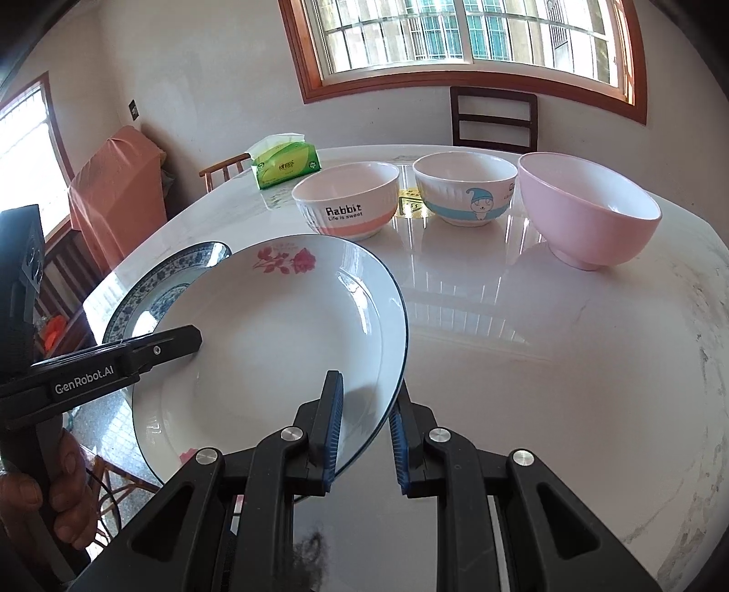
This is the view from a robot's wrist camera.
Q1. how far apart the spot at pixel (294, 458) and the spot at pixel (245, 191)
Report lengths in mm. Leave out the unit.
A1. 606

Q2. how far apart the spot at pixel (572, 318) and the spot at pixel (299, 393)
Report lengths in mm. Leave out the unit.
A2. 201

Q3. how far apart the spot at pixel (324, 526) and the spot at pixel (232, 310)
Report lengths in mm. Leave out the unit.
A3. 146

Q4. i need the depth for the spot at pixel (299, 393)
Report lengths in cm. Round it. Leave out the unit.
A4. 14

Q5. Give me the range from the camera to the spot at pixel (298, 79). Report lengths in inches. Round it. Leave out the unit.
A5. 38

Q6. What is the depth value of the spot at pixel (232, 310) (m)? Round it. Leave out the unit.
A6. 0.18

